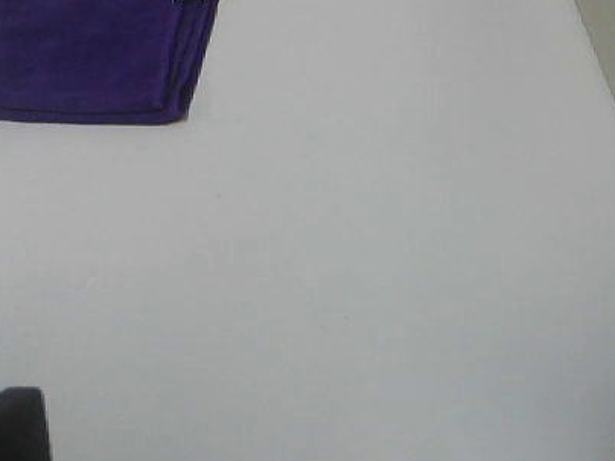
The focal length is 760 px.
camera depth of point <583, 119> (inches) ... 17
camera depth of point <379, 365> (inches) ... 14
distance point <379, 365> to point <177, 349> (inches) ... 4
